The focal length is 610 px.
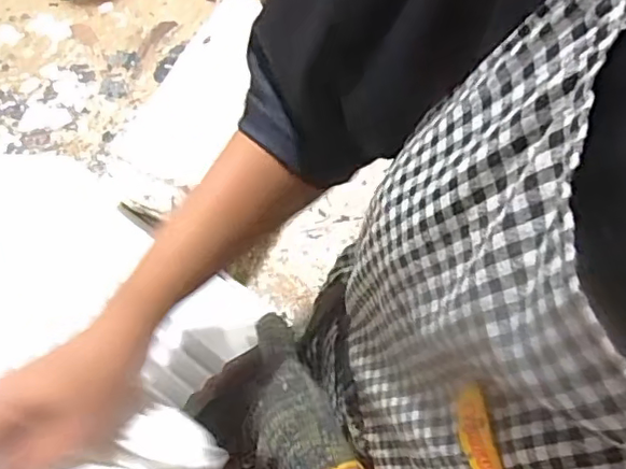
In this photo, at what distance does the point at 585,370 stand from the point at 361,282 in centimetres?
16.0

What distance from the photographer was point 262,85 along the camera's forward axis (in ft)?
1.293

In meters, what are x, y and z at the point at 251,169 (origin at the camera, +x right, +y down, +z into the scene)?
(-0.039, -0.039, 0.377)

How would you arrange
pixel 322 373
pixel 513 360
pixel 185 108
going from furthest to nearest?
1. pixel 185 108
2. pixel 322 373
3. pixel 513 360

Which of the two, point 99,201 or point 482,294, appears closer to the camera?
point 482,294

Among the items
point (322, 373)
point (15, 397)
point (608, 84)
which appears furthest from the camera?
point (322, 373)

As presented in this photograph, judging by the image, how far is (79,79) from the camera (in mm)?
660

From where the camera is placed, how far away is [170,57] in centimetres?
68.4

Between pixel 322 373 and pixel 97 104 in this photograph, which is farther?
pixel 97 104

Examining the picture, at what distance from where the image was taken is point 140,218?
0.564 meters

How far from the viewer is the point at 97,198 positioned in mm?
579

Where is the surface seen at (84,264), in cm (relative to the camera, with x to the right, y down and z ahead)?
(-21.7, 2.8, 55.6)

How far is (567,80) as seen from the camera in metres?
0.210

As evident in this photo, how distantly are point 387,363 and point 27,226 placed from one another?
0.361 metres

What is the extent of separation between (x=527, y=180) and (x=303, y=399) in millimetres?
256

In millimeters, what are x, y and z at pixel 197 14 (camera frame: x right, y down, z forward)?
(-137, -253, 720)

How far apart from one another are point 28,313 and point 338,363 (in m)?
0.279

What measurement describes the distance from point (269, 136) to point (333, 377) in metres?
0.191

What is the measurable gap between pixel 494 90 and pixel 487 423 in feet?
0.431

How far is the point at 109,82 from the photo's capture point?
0.661m

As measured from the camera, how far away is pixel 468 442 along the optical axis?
0.262 meters

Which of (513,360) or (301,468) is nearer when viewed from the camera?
(513,360)

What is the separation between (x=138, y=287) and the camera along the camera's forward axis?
343mm
